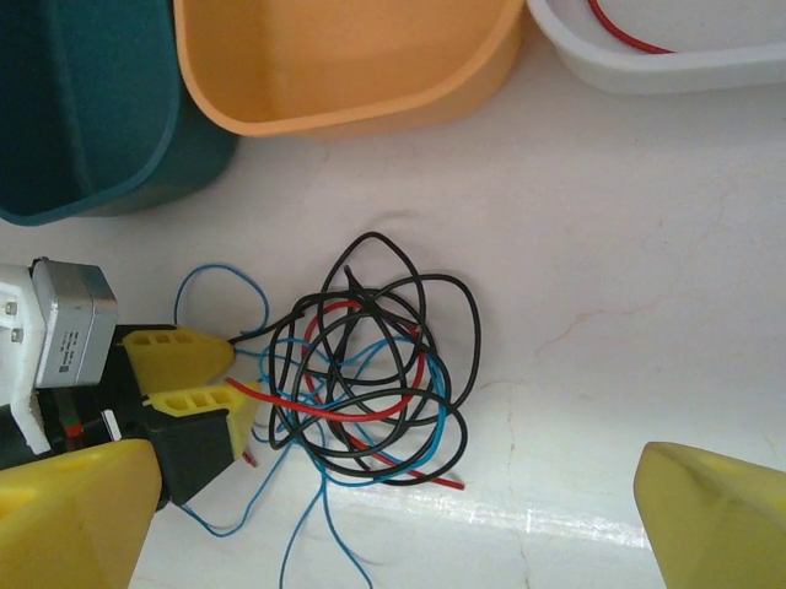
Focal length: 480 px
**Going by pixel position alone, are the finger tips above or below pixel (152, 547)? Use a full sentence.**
In the image, the finger tips are above pixel (152, 547).

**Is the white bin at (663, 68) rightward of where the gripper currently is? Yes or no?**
yes

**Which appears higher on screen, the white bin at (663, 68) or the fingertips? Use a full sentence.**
In the photo, the white bin at (663, 68) appears higher than the fingertips.

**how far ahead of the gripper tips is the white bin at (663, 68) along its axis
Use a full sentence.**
Moving straight along its axis, the tool tip reaches the level of the white bin at (663, 68) after 0.113m.

